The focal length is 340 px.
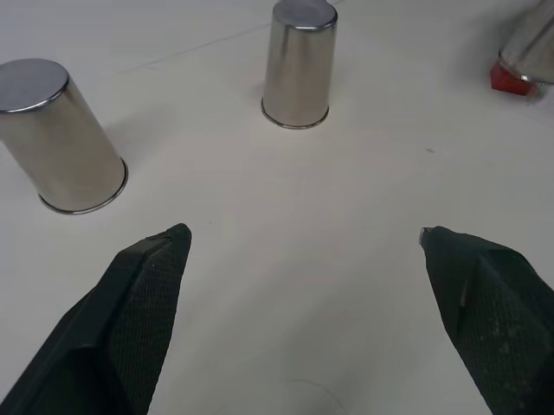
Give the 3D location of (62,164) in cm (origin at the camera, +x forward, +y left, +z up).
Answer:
(20.1, 12.7, 2.6)

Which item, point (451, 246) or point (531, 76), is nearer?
point (451, 246)

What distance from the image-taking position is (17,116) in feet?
0.563

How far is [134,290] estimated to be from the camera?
0.066 meters

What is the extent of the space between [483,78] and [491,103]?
0.123 ft

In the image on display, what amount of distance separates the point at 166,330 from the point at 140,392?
0.016 m

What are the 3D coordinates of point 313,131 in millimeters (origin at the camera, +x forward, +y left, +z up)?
(277, -30, 63)

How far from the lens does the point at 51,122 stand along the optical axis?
182 mm

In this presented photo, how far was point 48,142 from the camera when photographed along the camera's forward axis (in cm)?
18.7

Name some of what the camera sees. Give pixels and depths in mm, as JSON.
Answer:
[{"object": "small red block", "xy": [511, 76], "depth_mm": 307}]

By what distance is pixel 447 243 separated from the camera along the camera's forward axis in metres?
0.085

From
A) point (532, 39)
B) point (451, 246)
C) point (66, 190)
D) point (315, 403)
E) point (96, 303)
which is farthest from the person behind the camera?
point (532, 39)

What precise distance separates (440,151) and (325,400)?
0.678 ft

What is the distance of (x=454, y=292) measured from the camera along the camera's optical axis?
0.081 metres

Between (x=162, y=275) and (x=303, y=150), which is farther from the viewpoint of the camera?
(x=303, y=150)

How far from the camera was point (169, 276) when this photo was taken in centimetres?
8.5

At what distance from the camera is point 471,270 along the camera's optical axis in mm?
75
